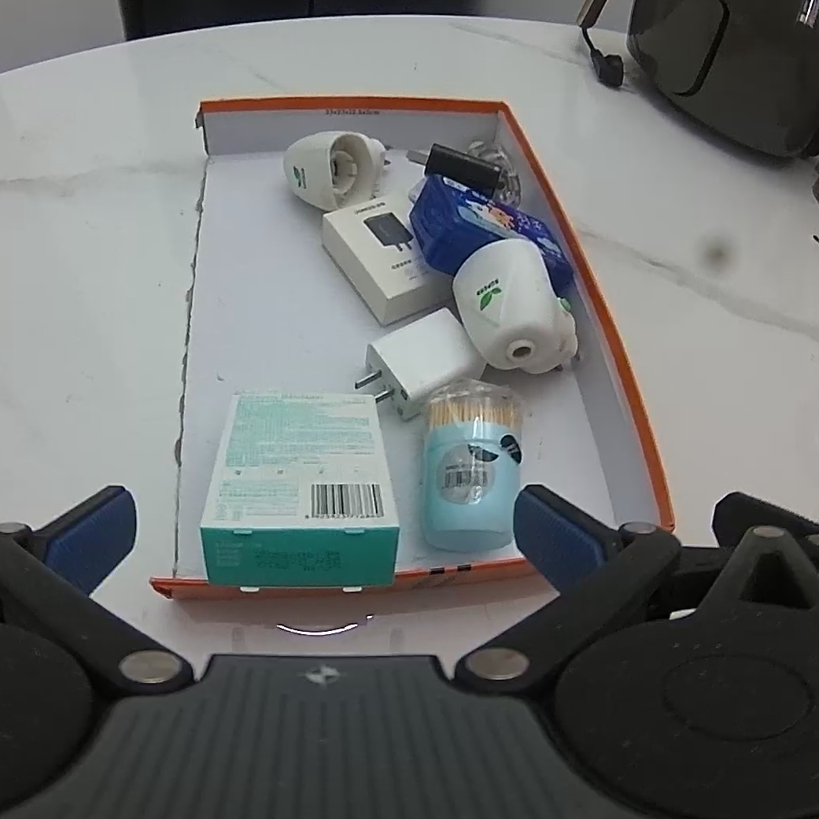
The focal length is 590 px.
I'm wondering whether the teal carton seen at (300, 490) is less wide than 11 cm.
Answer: Yep
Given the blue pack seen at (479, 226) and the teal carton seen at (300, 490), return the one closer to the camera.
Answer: The teal carton
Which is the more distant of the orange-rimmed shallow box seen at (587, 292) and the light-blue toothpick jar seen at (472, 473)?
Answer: The orange-rimmed shallow box
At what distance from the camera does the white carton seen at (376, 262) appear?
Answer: 33.1 cm
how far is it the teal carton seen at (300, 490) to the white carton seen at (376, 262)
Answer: 16.0 cm
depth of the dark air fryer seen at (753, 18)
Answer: 37.1 cm
